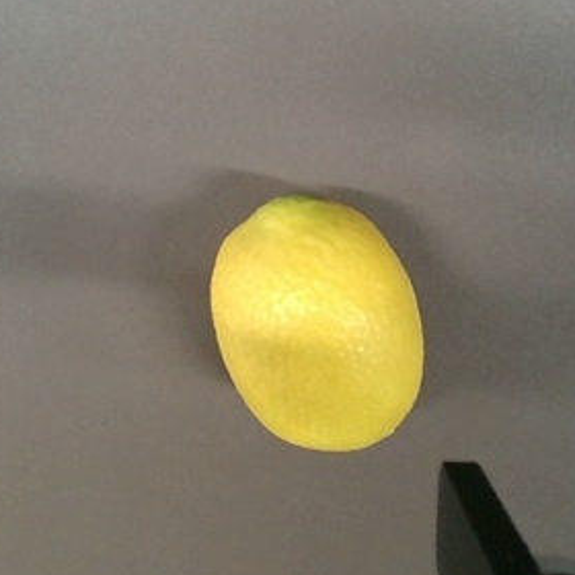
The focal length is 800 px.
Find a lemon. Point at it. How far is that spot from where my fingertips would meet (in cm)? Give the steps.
Where the fingertips would meet: pixel (205, 498), depth ≈ 16.4 cm
Lemon: pixel (321, 323), depth ≈ 22.3 cm
Forward = object depth - fingertip depth = 22.3 - 16.4 = 5.9 cm
Right of the fingertips ≈ 2.9 cm
Down from the fingertips ≈ -2.7 cm
Distance = sqrt(forward^2 + right^2 + down^2) = sqrt(5.9^2 + 2.9^2 + (-2.7)^2) = 7.1 cm
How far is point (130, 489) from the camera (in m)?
0.31
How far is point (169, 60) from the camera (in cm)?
26.5
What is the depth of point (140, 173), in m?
0.28
